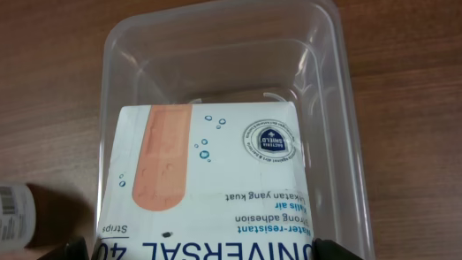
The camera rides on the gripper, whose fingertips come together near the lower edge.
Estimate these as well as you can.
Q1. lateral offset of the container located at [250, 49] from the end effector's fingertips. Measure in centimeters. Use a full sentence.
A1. The arm's lateral step to align the jaws with the container located at [250, 49] is 2.9 centimeters to the right.

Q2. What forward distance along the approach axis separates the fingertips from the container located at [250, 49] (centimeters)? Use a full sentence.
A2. Counting only the direction the gripper points, the container located at [250, 49] is ahead of the jaw tips by 13.6 centimeters.

